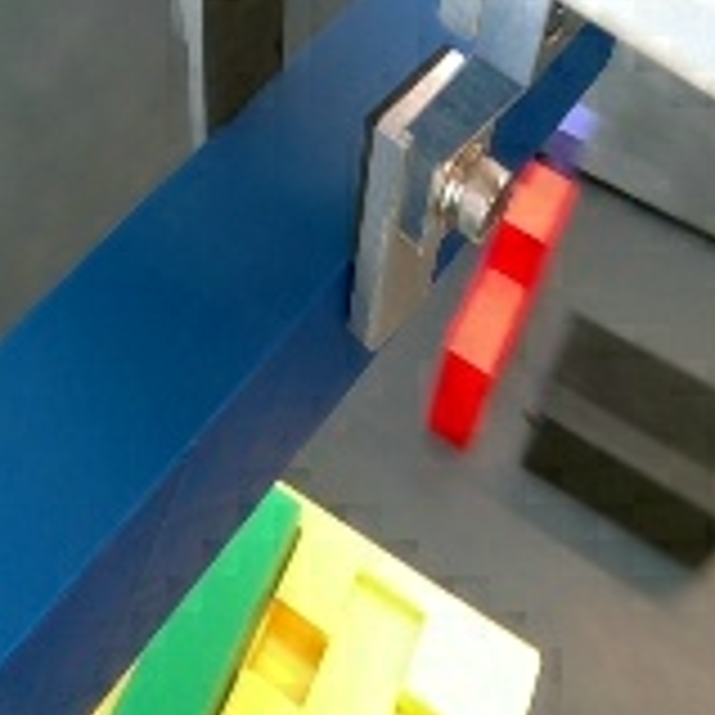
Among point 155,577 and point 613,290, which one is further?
point 613,290

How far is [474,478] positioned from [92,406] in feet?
1.25

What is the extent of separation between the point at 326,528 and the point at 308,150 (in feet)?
0.84

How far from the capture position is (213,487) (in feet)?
0.46

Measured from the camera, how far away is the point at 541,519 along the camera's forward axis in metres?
0.47

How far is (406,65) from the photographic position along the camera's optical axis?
6.99 inches

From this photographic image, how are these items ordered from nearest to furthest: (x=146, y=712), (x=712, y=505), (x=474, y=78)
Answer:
(x=474, y=78) < (x=146, y=712) < (x=712, y=505)

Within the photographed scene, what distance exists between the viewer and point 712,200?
605 millimetres

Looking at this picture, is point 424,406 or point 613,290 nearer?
point 424,406

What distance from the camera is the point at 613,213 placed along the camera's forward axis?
61.5 cm

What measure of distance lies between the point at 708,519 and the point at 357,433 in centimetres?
21.1

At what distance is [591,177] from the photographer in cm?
63.2

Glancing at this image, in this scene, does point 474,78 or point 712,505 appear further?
point 712,505

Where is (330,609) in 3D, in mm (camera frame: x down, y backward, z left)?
(99, -371, 15)

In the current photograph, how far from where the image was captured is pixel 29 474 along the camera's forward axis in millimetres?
117

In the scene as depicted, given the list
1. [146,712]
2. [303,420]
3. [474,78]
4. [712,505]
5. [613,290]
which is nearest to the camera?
[474,78]

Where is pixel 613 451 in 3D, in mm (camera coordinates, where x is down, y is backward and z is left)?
(43, -445, -152)

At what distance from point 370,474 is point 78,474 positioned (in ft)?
1.19

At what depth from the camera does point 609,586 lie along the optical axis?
0.46 m

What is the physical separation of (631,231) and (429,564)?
0.29 meters

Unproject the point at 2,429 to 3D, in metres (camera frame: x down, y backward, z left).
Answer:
(0.010, -0.120, 0.064)

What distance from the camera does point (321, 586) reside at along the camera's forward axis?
0.38 metres

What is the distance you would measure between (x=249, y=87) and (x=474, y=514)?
344 mm
